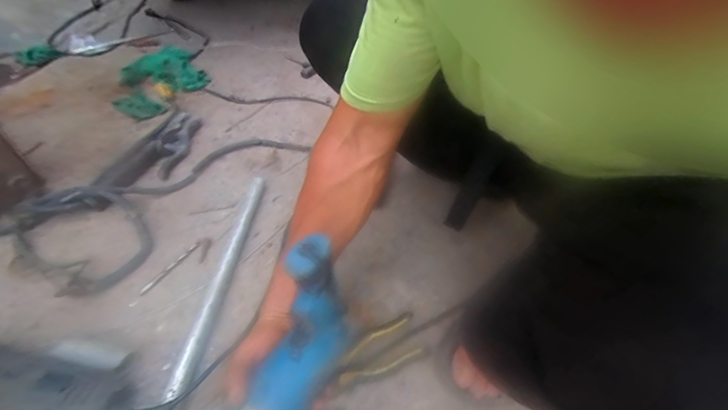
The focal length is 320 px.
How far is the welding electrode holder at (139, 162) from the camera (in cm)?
65.9
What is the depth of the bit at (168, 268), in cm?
52.8
